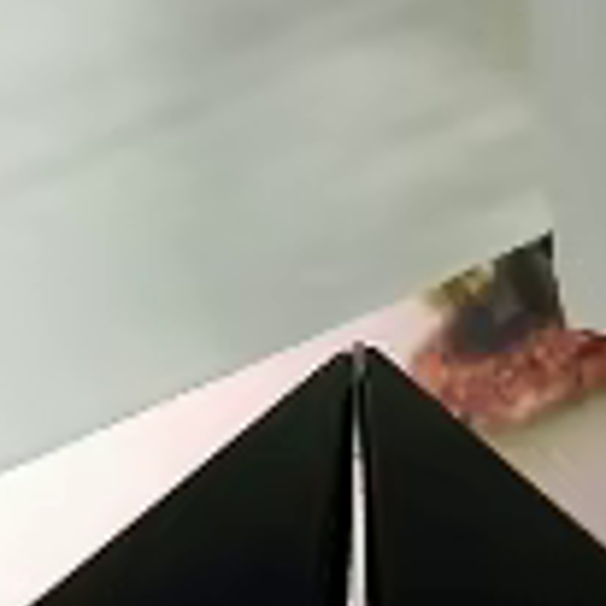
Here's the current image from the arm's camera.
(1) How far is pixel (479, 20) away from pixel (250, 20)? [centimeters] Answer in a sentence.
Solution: The vector from pixel (479, 20) to pixel (250, 20) has a length of 8.5cm.
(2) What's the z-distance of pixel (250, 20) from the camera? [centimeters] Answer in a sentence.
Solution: From the lens, pixel (250, 20) is about 42.8cm away.
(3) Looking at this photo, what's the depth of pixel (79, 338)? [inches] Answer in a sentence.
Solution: Pixel (79, 338) appears at a camera distance of 16.6in.
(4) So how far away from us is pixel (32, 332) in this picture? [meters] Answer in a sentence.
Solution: Seen from the camera, pixel (32, 332) lies at a depth of 0.415m.
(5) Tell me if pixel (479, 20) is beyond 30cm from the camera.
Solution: Yes
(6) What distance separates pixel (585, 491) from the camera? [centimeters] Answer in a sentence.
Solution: Measured from the camera, pixel (585, 491) is 54.2cm away.
